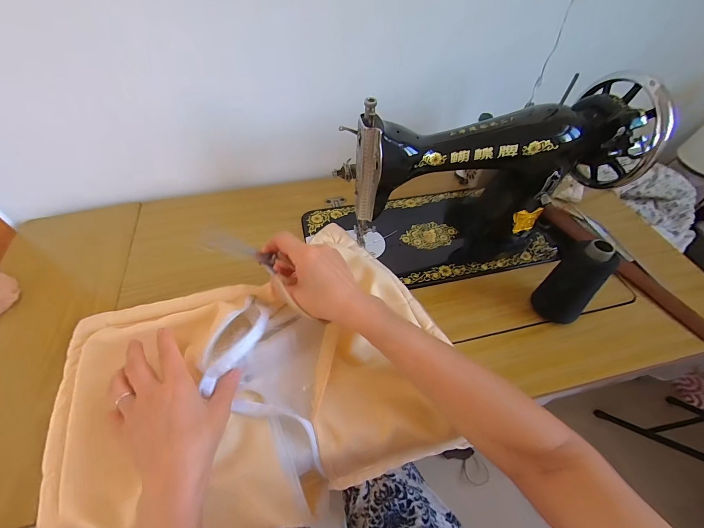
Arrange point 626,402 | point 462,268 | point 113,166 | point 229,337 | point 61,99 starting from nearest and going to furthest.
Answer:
point 229,337 < point 462,268 < point 61,99 < point 113,166 < point 626,402

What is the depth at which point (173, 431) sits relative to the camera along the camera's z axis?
0.844 feet

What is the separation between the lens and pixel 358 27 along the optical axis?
55.3 cm

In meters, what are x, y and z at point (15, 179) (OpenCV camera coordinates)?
(-0.534, -0.135, 0.505)

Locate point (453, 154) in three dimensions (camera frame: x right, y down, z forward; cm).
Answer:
(11.6, -12.5, 36.4)

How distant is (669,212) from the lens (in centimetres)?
64.0

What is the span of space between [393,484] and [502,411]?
1.096 feet

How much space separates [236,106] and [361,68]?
0.835 feet

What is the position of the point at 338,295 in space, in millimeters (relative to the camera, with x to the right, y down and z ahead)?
(-12, 30, 298)

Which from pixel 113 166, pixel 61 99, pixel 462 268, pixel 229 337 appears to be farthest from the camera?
pixel 113 166

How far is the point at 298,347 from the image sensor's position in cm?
37.4

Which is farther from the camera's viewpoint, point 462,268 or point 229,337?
point 462,268

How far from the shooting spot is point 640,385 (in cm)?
109.7

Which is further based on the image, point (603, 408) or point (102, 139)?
point (603, 408)

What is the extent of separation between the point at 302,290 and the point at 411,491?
407 mm

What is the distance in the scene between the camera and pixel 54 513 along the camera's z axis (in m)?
0.278

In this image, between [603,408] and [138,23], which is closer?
[138,23]

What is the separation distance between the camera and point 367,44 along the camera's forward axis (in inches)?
22.11

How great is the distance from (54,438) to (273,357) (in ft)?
0.707

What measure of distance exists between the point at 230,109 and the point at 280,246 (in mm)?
459

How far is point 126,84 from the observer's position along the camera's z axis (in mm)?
562

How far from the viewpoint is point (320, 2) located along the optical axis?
1.807 feet

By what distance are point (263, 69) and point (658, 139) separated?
2.021ft
